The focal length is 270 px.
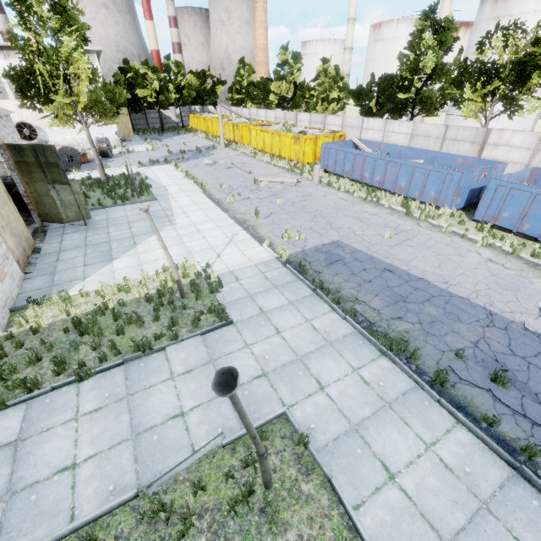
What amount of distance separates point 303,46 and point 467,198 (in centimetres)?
7870

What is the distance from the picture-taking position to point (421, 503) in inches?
178

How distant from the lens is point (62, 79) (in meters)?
16.4

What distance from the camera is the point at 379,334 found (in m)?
7.71

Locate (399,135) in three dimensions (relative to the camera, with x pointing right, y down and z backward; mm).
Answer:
(11378, -11900, -23875)

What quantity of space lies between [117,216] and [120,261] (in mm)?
5495

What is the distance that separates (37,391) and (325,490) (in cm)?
648

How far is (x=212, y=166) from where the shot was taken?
25453mm

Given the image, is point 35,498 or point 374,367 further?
point 374,367

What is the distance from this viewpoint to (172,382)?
6.46 meters

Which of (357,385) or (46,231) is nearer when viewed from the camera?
(357,385)

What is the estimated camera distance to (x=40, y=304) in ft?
29.1

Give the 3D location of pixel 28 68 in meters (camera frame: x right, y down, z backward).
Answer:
(-14.18, -11.80, -15.84)

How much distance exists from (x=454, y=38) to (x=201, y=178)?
23625 millimetres

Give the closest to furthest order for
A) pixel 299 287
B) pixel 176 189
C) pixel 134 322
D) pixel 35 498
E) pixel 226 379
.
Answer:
pixel 226 379 < pixel 35 498 < pixel 134 322 < pixel 299 287 < pixel 176 189

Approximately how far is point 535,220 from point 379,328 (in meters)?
10.3

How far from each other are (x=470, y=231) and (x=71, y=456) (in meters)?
16.9

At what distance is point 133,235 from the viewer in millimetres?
13250

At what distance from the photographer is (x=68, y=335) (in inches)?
306

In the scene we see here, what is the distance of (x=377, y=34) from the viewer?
175 feet

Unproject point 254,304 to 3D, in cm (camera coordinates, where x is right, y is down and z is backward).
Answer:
(-51, 112, -883)

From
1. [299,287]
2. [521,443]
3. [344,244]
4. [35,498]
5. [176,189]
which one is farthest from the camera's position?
[176,189]

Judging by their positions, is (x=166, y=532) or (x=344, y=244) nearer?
(x=166, y=532)
